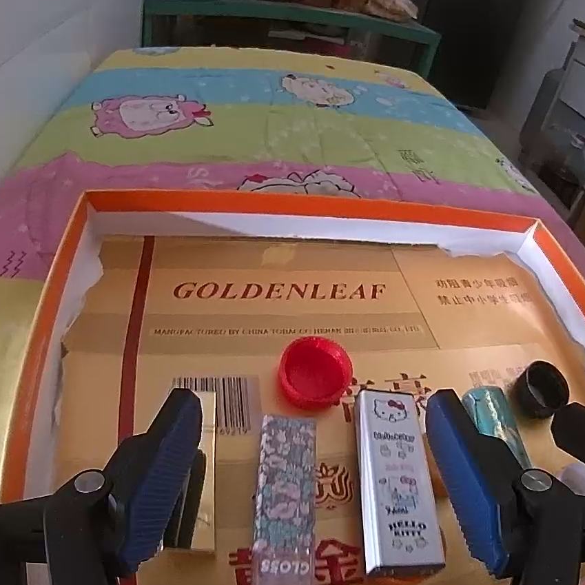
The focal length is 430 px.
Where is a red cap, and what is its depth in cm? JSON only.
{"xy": [315, 369], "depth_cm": 17.6}
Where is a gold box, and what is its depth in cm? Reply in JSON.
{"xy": [196, 492], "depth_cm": 12.7}
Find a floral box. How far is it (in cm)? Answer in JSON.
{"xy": [285, 516], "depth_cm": 12.2}
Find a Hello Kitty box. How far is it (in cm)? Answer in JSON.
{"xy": [399, 492], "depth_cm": 13.2}
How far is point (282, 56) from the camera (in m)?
0.56
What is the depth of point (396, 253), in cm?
26.2
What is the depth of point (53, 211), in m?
0.23
